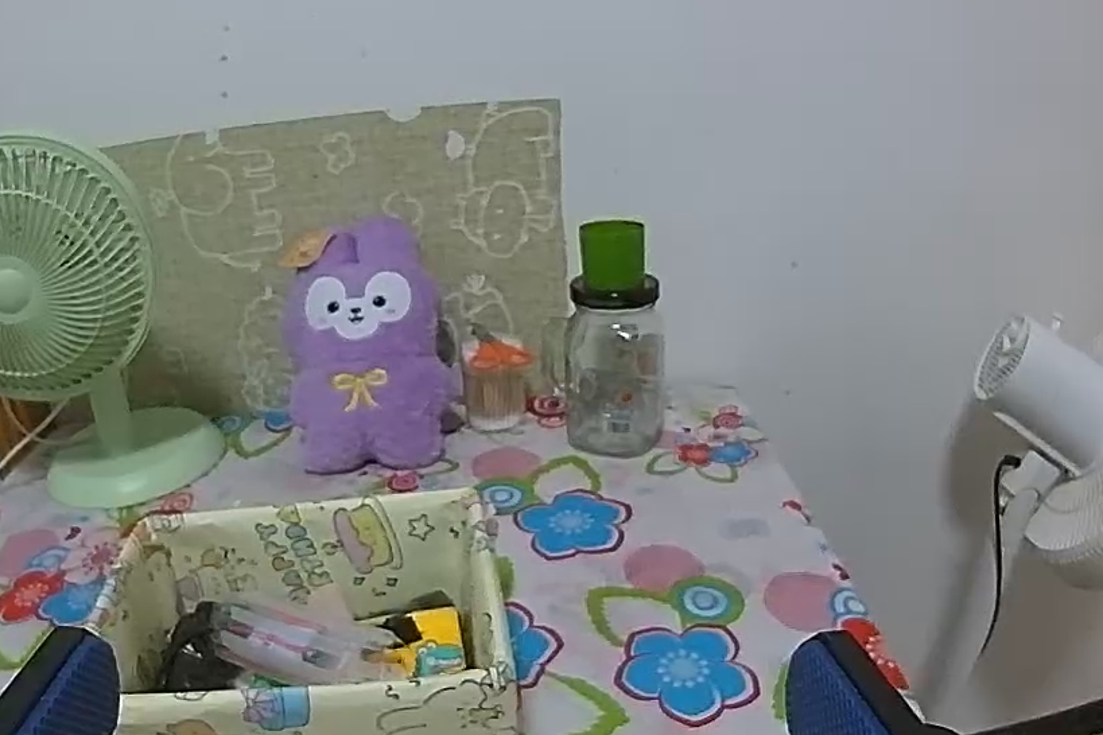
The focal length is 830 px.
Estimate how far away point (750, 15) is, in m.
0.662
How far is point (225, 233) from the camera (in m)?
0.765
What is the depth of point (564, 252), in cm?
76.3
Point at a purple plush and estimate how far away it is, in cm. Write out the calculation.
Location: (371, 388)
Edge pixels: (291, 351), (435, 339)
Size in the image = sqrt((435 - 291)**2 + (351 - 339)**2) = 144 px
Physical size ~ 12.3 cm
Depth = focal length * physical size / size in the image = 830 * 12.3 / 144 = 70.9 cm
